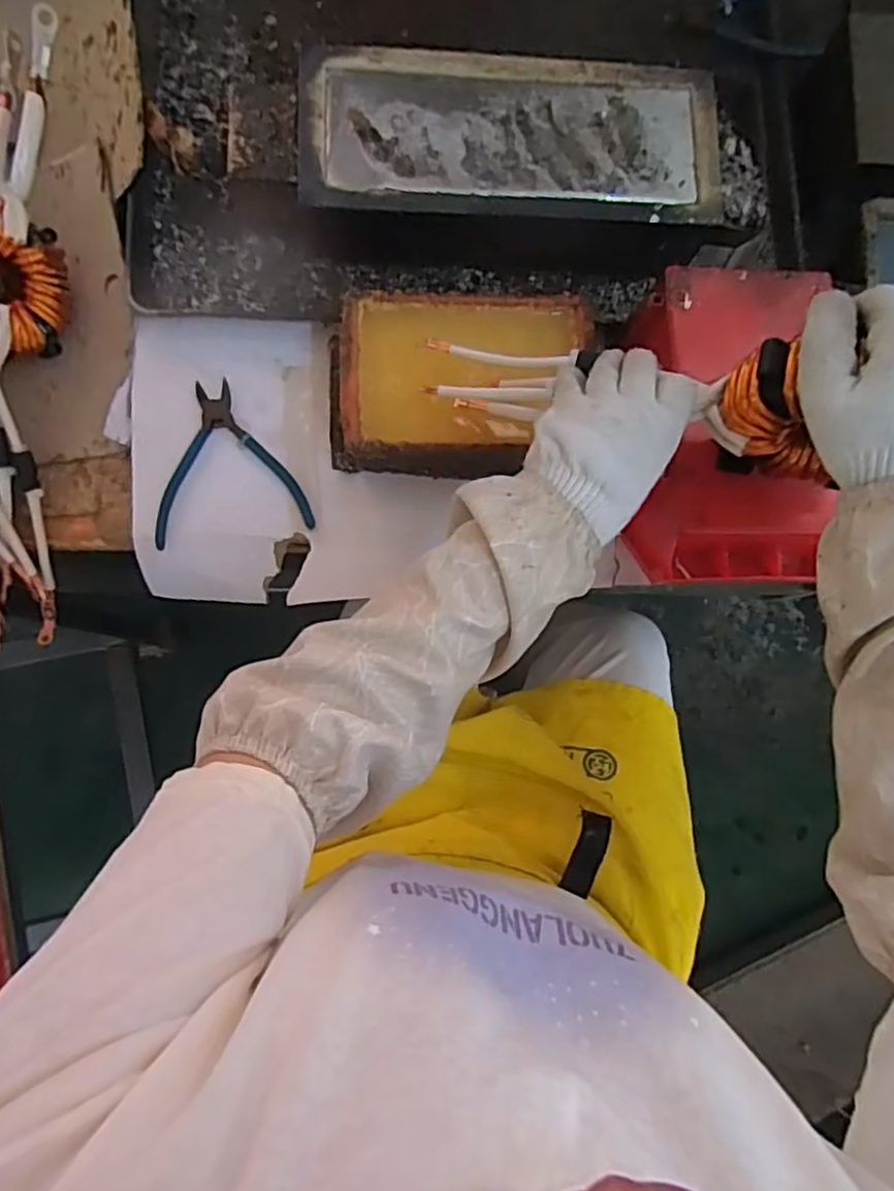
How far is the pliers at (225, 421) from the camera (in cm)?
57.4
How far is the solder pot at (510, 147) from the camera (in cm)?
59.1
